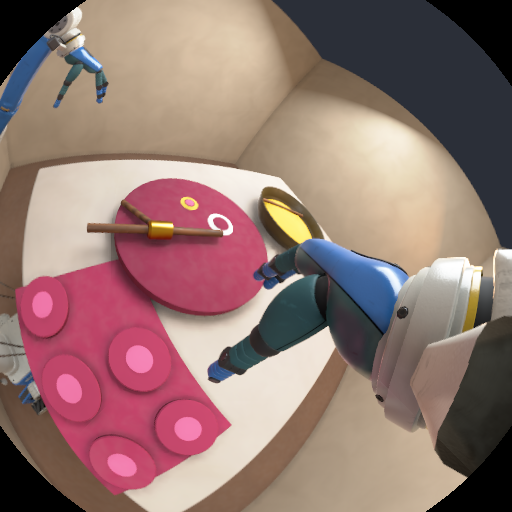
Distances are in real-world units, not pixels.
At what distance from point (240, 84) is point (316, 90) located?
1070 mm

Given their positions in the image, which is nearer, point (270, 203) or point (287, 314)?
point (287, 314)

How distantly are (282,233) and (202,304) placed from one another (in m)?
0.53

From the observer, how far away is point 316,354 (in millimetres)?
665

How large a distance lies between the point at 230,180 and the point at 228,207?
1.116 feet

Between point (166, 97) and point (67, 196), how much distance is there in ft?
5.78

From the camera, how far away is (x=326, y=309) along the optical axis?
77 millimetres

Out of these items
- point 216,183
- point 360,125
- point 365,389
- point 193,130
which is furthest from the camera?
point 193,130

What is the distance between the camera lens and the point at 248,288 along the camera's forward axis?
0.61 metres

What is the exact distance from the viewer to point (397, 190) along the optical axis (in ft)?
5.16

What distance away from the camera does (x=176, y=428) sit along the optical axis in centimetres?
25.7

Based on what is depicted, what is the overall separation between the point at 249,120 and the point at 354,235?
2194 mm

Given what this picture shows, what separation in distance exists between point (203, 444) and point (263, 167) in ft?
9.84

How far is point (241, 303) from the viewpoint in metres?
0.56

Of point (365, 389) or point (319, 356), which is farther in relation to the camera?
point (365, 389)

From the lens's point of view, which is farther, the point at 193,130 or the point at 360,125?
the point at 193,130

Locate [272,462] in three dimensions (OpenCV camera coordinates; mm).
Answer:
(120, 1496, 727)

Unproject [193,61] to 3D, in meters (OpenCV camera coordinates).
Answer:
(-0.633, -1.969, 1.041)

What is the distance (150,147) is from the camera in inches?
68.79

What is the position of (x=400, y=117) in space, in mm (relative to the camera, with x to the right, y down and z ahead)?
(1689, -1619, 1244)

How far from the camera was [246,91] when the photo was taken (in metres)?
1.72

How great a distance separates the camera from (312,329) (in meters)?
0.08

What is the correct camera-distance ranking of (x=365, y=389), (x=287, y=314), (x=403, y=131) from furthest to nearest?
(x=403, y=131) → (x=365, y=389) → (x=287, y=314)
